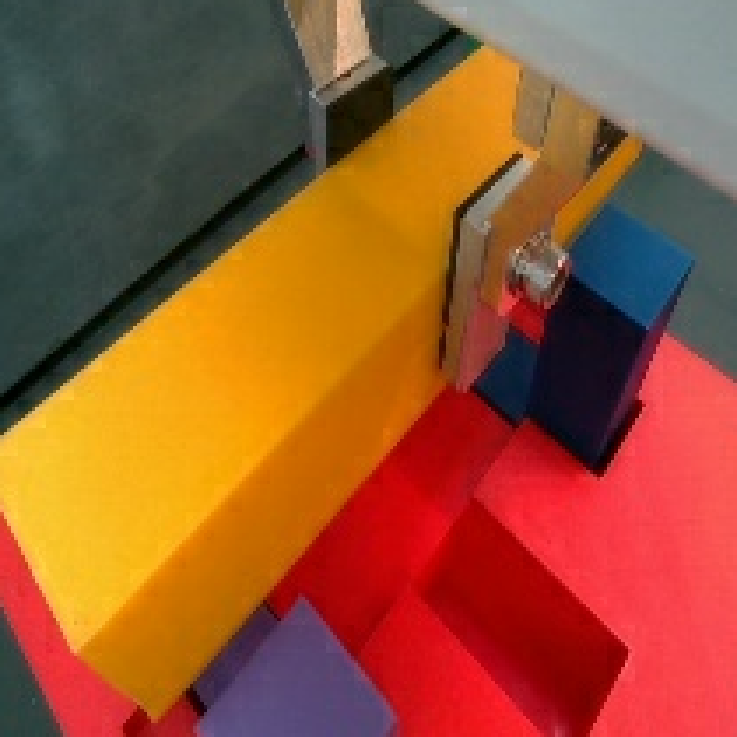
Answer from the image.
### How far away from the viewer does the spot at (271, 419) sit? Answer in a sentence.
It's roughly 9.8 centimetres from the lens.

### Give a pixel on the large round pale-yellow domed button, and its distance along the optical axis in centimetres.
I can't tell, because I don't see any large round pale-yellow domed button.

### Could you figure out which of the spot at (89, 342) and the large thick red square slab at (724, 549) is farther away? Tell me briefly.
Probably the spot at (89, 342).

### What's the as-the-crow-flies distance from the spot at (71, 391) to the spot at (584, 454)? Tell me briefly.
Somewhere around 16.4 centimetres.

